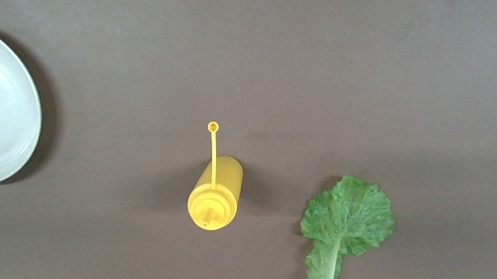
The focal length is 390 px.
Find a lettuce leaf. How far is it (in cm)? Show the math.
Pixel: (349, 219)
Endpoints: (306, 268), (377, 186)
Size in pixels = √((377 - 306)² + (268 - 186)²) = 108 px
Actual size ≈ 14.4 cm
Distance = focal length × actual size / size in pixels = 390 × 14.4 / 108 = 52.0 cm
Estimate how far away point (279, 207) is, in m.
0.52
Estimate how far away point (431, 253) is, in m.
0.54
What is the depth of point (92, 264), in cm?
54.2
